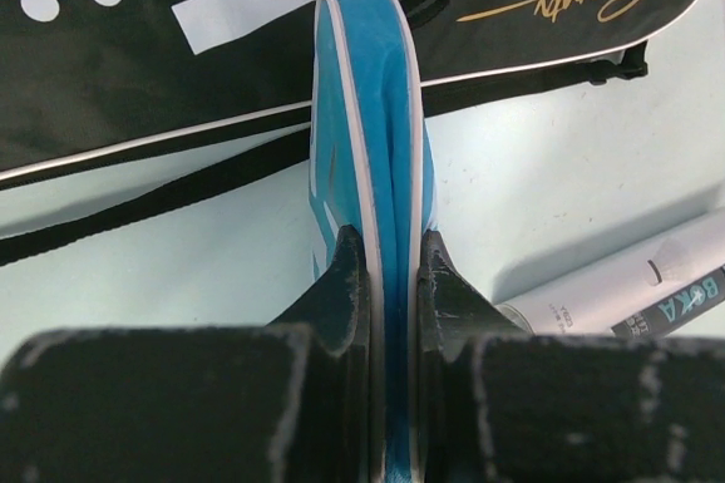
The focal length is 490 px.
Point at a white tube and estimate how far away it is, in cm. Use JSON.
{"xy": [603, 294], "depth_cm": 48.1}
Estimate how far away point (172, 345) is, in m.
0.034
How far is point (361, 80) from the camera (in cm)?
12.7
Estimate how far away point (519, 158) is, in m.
0.422
